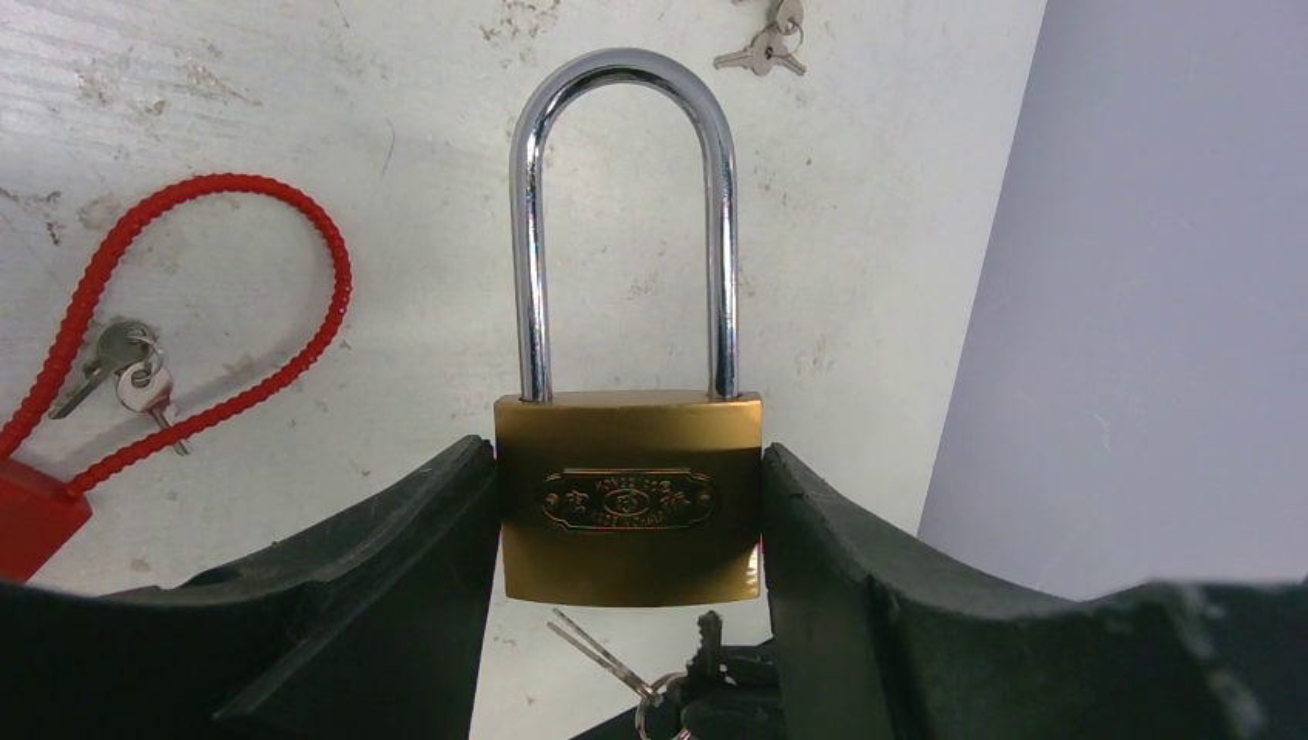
**Question:** Can you tell how far the brass padlock is from the camera? (Unit: centimeters) Just the number.
**Answer:** 13.6

**Question:** Please tell me the depth of the key @ 147,381 as seen from the camera. (Unit: centimeters) Just the number.
**Answer:** 19.2

**Question:** Does the brass padlock fit in 10 cm of space side to side?
**Answer:** yep

**Question:** The brass padlock: how long? (Unit: centimeters) Just the number.
**Answer:** 11.1

**Question:** How much distance lies between the shackle @ 614,65 and the brass padlock @ 628,463, point to point? (Unit: centimeters) Just the number.
**Answer:** 7.8

**Question:** In this picture, how far from the camera is the shackle? (Unit: centimeters) Just the number.
**Answer:** 12.7

